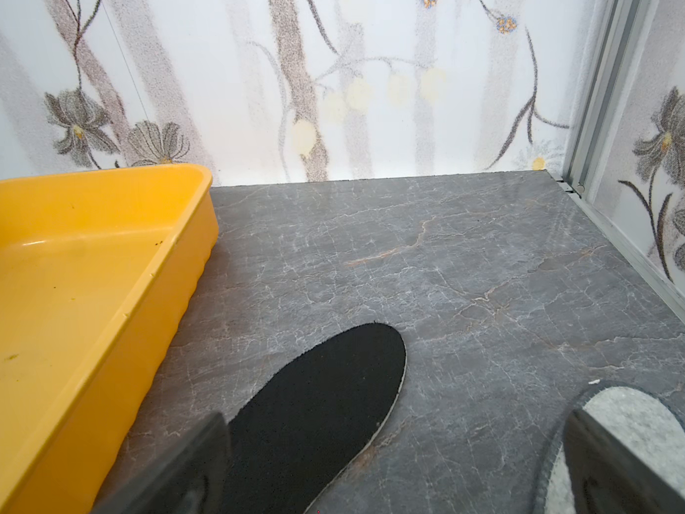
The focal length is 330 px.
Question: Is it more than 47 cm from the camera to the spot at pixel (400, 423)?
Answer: No

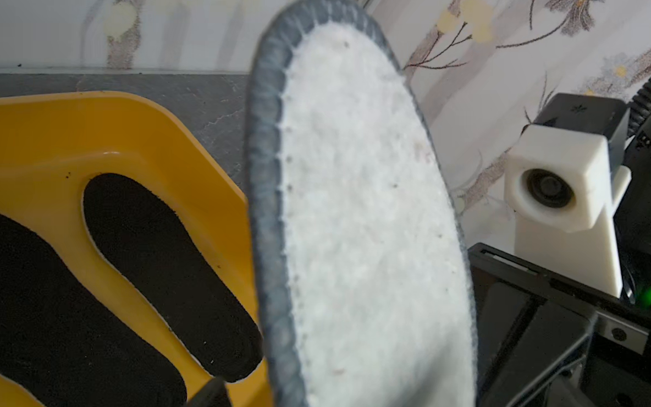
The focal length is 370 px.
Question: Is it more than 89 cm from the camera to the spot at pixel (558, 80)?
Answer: No

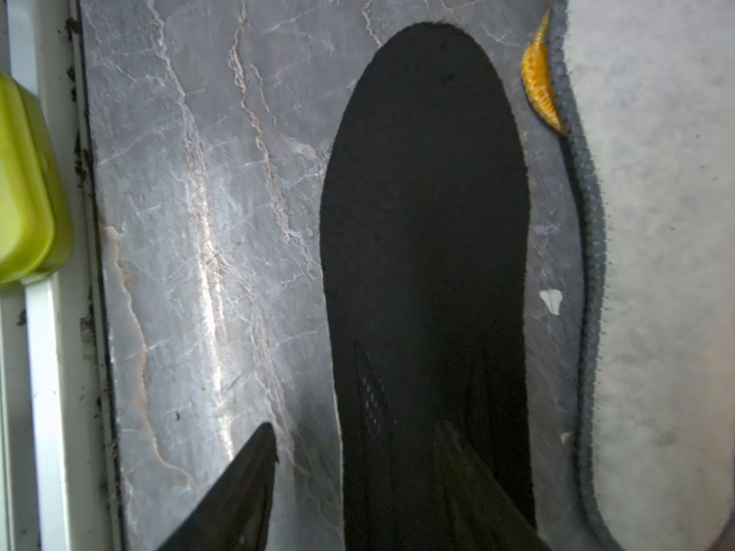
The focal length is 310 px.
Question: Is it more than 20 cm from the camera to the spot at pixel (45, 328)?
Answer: No

